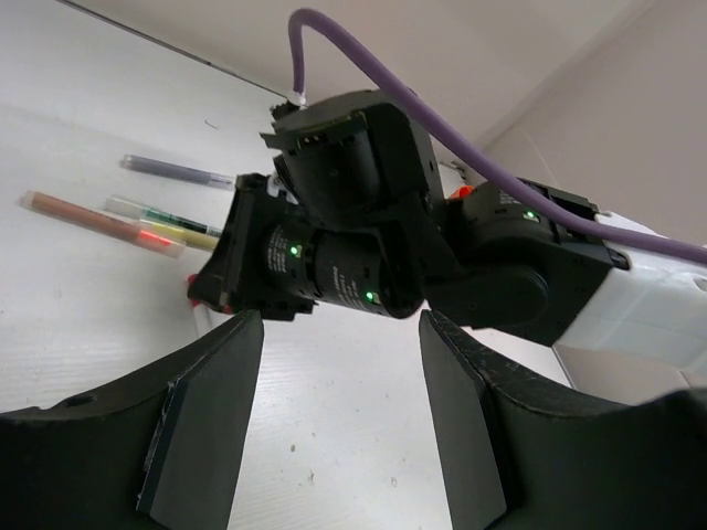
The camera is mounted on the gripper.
(1) Can you estimate how far the surface at (528, 309) is from the surface at (618, 59) (inches)?
Solution: About 32 inches
(2) Given the surface at (525, 286) and the surface at (350, 320), return the one farther from the camera.
Solution: The surface at (350, 320)
(3) what is distance of the surface at (17, 367) to the camera
Give it in inches.
Solution: About 10 inches
(4) If you stretched a string from the surface at (485, 221) straight to the surface at (17, 367), how long would it be (inches)?
Solution: About 11 inches
(5) How far is the surface at (467, 175) from where the picture was taken (inches)?
Solution: About 40 inches
(6) What's the camera's distance to the surface at (528, 309) (inches)?
Solution: About 8 inches
(7) Of the two, the surface at (618, 59) and the surface at (485, 221), which is closest to the camera?
Solution: The surface at (485, 221)
(8) Work out how far the surface at (525, 286) is from the surface at (350, 320). Give it in inches.
Solution: About 12 inches
